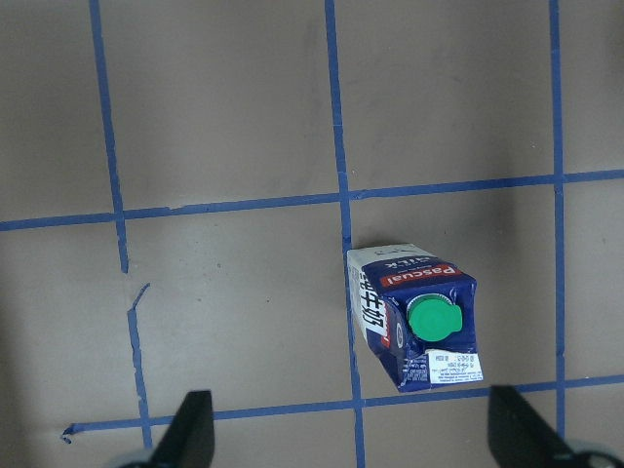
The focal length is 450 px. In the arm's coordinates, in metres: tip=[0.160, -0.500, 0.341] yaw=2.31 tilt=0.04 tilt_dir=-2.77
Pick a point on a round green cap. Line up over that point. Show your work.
Round green cap: at (434, 317)
Spot straight below the gripper: (321, 268)
Error right in the picture ≈ 0.073 m
Error up in the picture ≈ -0.009 m
Picture right, in the arm's axes = (cos(yaw), sin(yaw)) = (cos(2.31), sin(2.31)) = (-0.674, 0.739)
Picture up, in the arm's axes = (-sin(yaw), cos(yaw)) = (-0.739, -0.674)
Move = error right × picture right + error up × picture up = 0.073 × (-0.674, 0.739) + (-0.009) × (-0.739, -0.674) = (-0.043, 0.060) m
Target = tip + move = (0.160, -0.500) + (-0.043, 0.060) = (0.117, -0.440) m
Distance to move = √((-0.043)² + 0.060²) = 0.074 m
Lined up already (within 0.02 m)? 0.074 ≥ 0.02, so no
